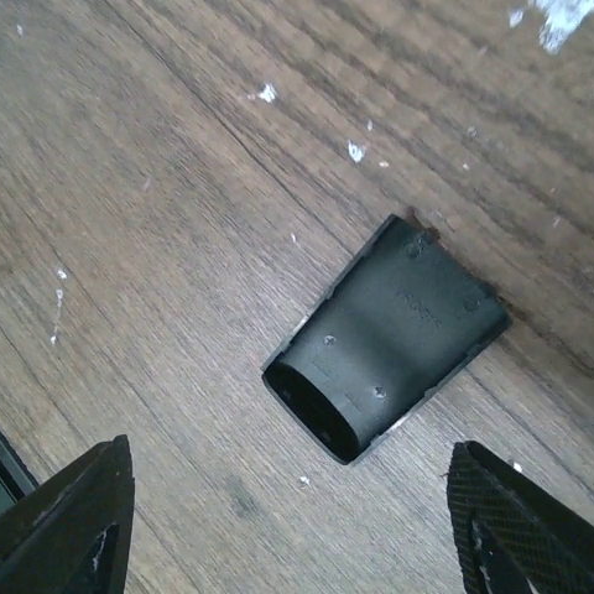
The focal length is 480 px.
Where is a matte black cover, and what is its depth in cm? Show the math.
Location: (405, 318)
Edge pixels: (329, 290), (432, 393)
Size in pixels = √((432 - 329)² + (393 - 290)²) = 146 px
Real size ≈ 4.0 cm
Distance = focal length · real size / size in pixels = 480 · 4.0 / 146 = 13.2 cm
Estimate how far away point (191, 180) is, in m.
0.16
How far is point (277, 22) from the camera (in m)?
0.14
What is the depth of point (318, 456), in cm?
15.2
